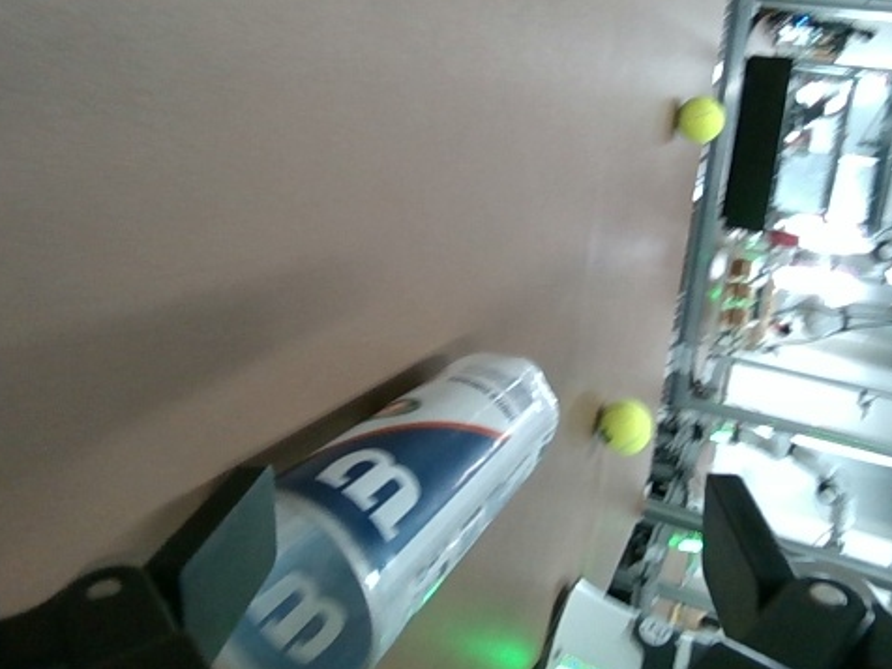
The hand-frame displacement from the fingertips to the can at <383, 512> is 4.7 centimeters left, 4.9 centimeters down and 10.1 centimeters forward.
